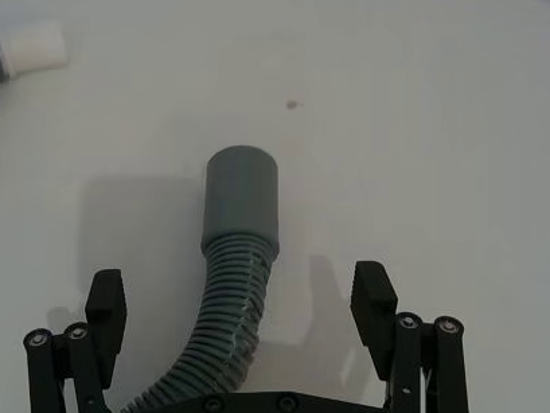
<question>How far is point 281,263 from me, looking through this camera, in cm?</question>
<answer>20.3 centimeters.</answer>
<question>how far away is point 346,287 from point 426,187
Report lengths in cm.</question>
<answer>6.1 centimeters.</answer>
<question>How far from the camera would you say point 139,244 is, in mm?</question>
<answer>194 millimeters.</answer>
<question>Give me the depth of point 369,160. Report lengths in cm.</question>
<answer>23.5 centimeters.</answer>
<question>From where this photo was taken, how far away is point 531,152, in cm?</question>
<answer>25.4 centimeters.</answer>
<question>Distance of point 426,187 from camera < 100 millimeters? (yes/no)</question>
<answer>No.</answer>
